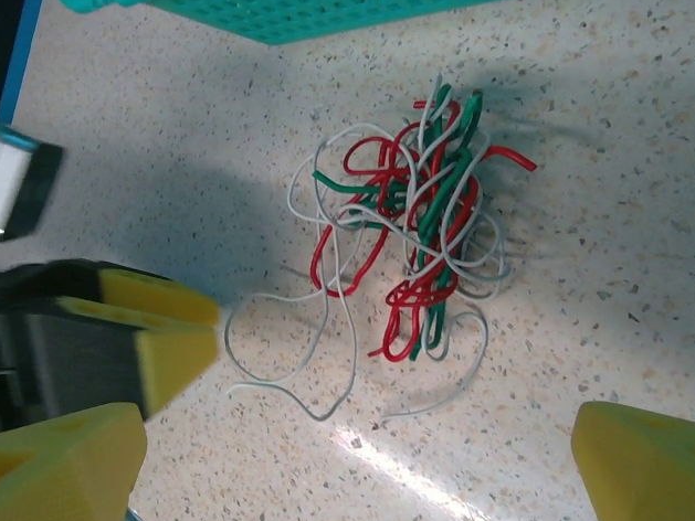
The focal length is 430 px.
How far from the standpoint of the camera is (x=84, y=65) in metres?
0.41

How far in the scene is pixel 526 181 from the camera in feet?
0.58

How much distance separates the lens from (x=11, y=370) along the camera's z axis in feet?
0.49

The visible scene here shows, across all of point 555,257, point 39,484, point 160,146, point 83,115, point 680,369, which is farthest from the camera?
point 83,115

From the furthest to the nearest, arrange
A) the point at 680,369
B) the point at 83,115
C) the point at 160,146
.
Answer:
the point at 83,115, the point at 160,146, the point at 680,369

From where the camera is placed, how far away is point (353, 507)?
0.20 metres

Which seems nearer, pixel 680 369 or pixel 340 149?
pixel 680 369

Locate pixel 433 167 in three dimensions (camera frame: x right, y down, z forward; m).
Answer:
(0.034, -0.037, 0.171)

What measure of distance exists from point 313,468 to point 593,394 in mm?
135

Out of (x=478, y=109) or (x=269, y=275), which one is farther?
(x=269, y=275)

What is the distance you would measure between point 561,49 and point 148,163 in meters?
0.28

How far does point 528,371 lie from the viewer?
0.545ft

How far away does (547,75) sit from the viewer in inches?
6.93

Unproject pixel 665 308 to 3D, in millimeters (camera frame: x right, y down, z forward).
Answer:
(108, 16, 145)

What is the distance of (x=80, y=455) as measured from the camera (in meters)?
0.07

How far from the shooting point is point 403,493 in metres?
0.19

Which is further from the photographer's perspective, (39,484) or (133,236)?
(133,236)

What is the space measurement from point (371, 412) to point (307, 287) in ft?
0.23

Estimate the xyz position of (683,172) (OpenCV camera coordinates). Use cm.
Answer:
(11.6, -3.0, 14.7)

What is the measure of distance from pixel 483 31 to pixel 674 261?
125 mm

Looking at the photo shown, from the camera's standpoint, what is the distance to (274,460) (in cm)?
22.8

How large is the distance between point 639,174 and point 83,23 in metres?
0.50

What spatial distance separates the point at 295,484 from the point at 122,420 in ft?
0.52
